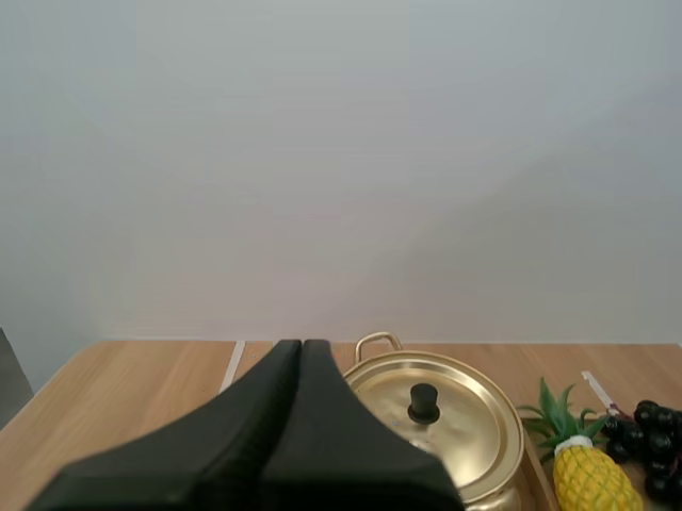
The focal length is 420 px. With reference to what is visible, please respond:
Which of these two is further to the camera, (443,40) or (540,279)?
(540,279)

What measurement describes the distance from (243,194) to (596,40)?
40.4cm

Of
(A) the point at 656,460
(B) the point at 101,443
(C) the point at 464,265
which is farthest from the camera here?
(C) the point at 464,265

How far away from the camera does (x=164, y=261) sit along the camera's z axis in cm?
52.7

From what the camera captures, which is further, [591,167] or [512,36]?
[591,167]

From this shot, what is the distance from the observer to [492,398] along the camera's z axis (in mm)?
383

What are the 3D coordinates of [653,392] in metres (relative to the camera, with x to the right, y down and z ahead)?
(0.364, 0.166, 0.488)

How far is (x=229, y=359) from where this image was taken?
54.5 cm

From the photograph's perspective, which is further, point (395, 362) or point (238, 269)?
point (238, 269)

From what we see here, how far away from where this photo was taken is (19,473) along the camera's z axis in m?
0.395

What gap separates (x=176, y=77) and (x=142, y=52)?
3.9 centimetres

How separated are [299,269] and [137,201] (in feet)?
0.690

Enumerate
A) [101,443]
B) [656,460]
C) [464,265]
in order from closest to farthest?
[656,460] → [101,443] → [464,265]

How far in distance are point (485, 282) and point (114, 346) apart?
1.675ft

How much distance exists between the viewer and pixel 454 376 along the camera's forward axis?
1.364 ft

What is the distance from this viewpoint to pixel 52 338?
0.585m

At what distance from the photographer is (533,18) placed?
400 mm

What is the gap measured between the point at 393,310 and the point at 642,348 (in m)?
0.346

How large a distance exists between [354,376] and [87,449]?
11.14 inches

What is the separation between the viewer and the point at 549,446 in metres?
0.371

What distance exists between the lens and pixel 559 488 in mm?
331

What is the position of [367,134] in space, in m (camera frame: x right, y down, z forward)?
(0.021, -0.130, 0.453)

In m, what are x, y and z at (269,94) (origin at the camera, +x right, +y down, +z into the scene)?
(-0.084, -0.168, 0.435)
